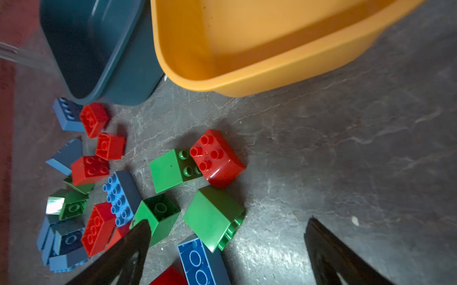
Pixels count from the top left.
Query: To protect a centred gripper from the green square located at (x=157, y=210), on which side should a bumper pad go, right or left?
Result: left
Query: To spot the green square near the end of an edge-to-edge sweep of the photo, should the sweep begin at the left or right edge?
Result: right
